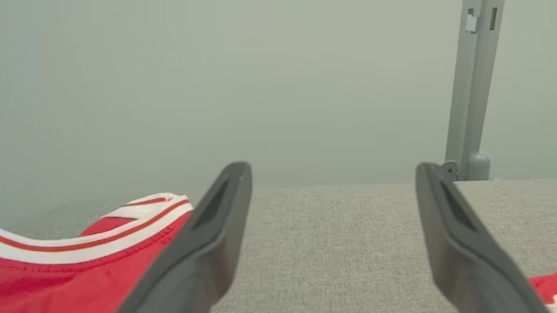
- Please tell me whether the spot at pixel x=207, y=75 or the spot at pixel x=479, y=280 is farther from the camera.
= spot at pixel x=207, y=75
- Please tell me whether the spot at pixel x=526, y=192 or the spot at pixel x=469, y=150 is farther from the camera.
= spot at pixel x=469, y=150
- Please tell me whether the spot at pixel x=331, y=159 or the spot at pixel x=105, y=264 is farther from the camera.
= spot at pixel x=331, y=159
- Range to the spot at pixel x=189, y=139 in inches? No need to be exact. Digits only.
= 29
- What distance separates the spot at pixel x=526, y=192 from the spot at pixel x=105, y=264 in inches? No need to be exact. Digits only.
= 15
